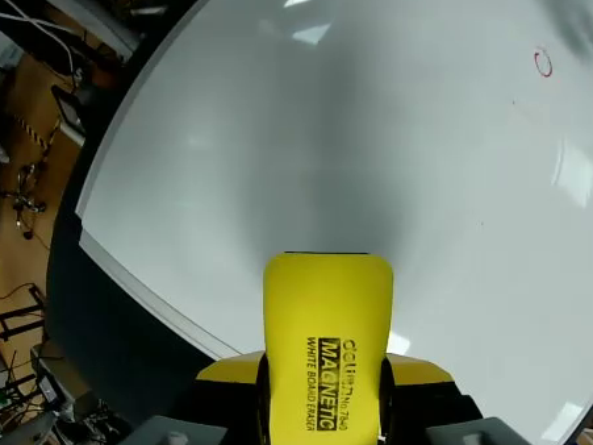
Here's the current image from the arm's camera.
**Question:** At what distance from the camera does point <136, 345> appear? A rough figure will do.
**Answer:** Close to 0.19m.

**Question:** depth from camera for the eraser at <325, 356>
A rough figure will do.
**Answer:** Approximately 0.09m.

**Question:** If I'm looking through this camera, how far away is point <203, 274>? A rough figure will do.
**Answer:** 0.19m, roughly.

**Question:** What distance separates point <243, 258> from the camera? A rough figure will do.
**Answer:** I'd say 0.18m.

